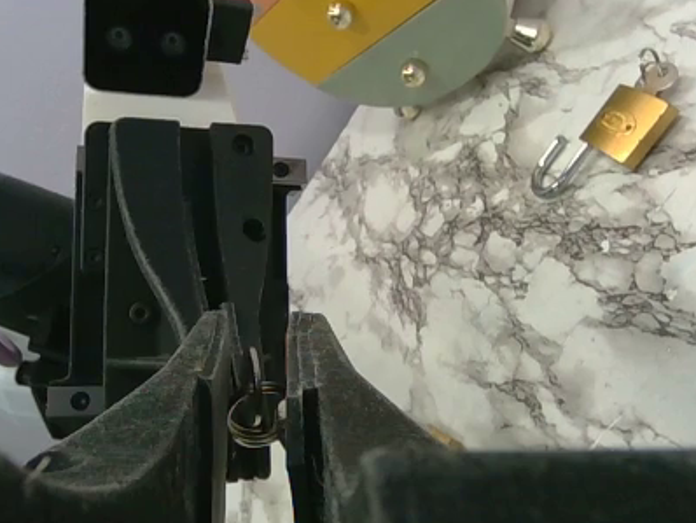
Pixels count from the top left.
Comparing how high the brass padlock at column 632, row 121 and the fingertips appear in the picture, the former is higher.
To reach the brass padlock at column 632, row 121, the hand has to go right.
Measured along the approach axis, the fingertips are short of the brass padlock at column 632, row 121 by 20.9 cm.
